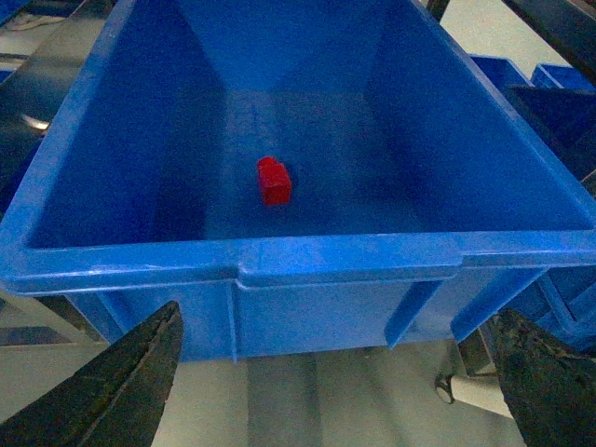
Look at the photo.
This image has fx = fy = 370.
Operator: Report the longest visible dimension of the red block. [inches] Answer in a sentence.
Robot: The object referred to as the red block is roughly 2.2 inches long.
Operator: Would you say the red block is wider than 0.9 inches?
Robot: Yes.
